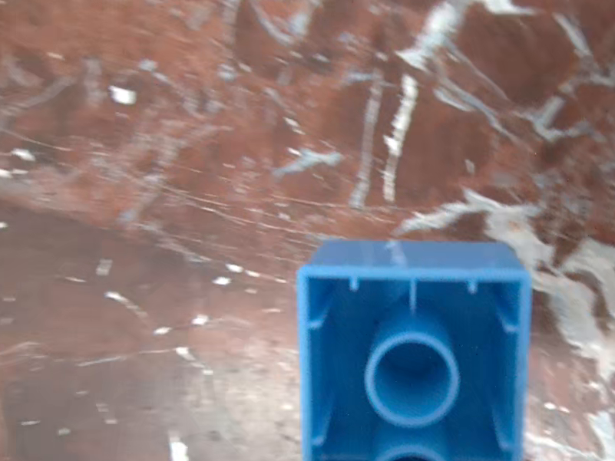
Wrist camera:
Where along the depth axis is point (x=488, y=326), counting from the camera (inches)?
Around 3.1 in.
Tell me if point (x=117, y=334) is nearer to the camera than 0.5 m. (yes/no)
Yes.
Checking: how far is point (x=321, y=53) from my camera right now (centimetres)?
That's 15.8 cm.
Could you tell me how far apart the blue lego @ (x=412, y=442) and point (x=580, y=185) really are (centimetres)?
Best guess: 9.7 cm.
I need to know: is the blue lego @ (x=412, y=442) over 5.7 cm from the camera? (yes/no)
Yes.
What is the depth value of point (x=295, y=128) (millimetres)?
Close to 164 mm.
